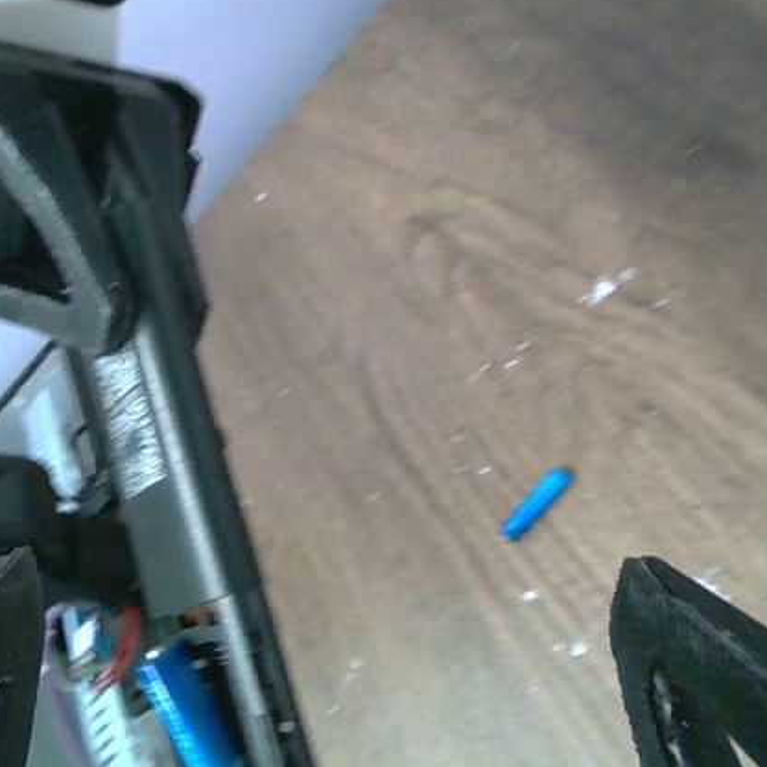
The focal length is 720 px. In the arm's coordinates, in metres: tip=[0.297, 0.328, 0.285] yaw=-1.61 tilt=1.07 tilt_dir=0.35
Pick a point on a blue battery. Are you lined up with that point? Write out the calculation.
Blue battery: pixel (181, 699)
Where the gripper would land if lowered straight down: (730, 694)
Offset right in the image: about -0.064 m
Offset up in the image: about -0.010 m
Image right, in the arm's axes = (cos(yaw), sin(yaw)) = (cos(-1.61), sin(-1.61)) = (-0.039, -0.999)
Image up, in the arm's axes = (-sin(yaw), cos(yaw)) = (0.999, -0.039)
Move = offset right * image right + offset up * image up = -0.064 * (-0.039, -0.999) + (-0.010) * (0.999, -0.039) = (-0.007, 0.064) m
Goal = tip + move = (0.297, 0.328) + (-0.007, 0.064) = (0.290, 0.392) m
Length of the move = sqrt((-0.007)^2 + 0.064^2) = 0.064 m
Lined up (within 0.02 m)? 0.064 >= 0.02, so no
